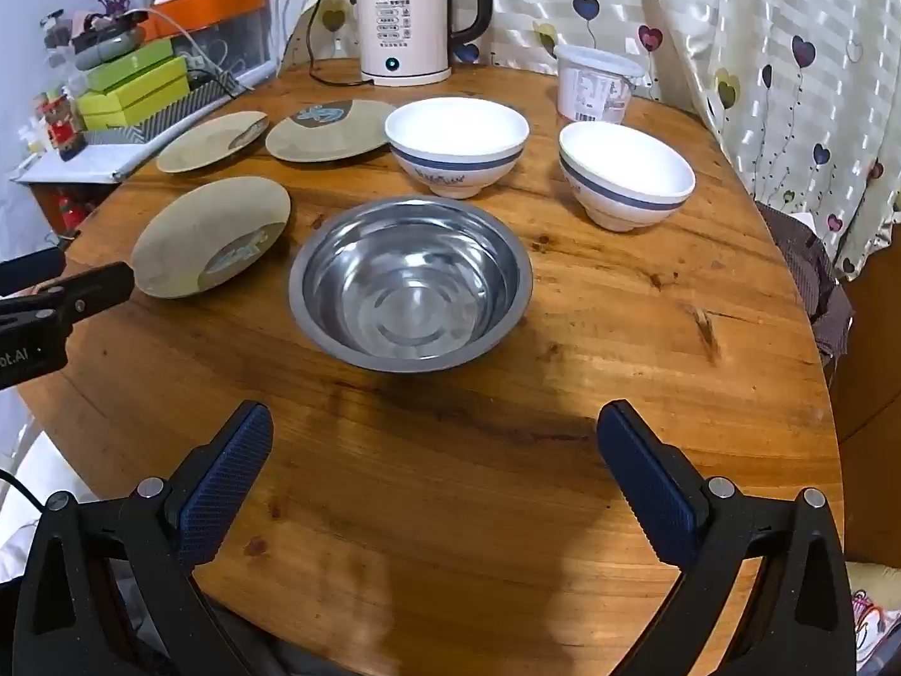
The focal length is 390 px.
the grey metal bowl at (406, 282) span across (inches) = 5.0
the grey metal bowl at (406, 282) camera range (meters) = 0.248
